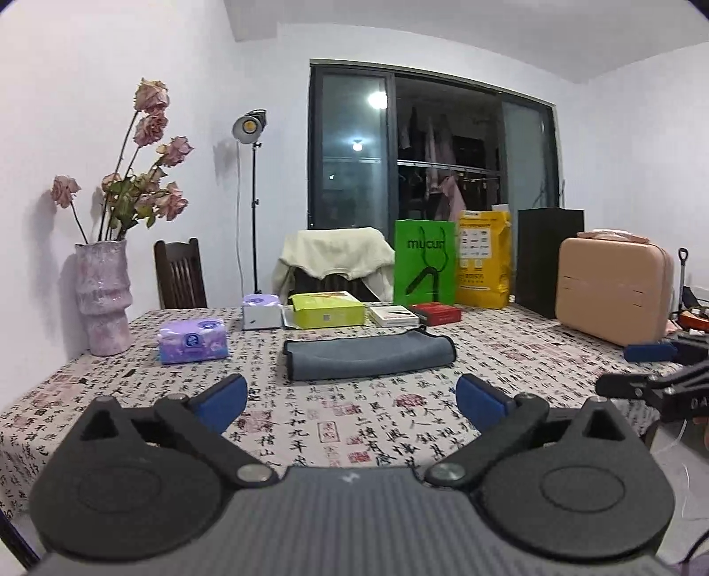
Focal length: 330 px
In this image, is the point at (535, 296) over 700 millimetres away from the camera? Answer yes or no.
yes

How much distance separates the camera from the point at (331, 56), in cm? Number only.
209.1

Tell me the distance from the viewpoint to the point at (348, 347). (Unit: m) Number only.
0.593

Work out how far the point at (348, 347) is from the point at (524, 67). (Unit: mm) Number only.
3351

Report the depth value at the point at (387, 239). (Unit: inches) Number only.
100.2

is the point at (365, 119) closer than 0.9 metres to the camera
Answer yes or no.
no

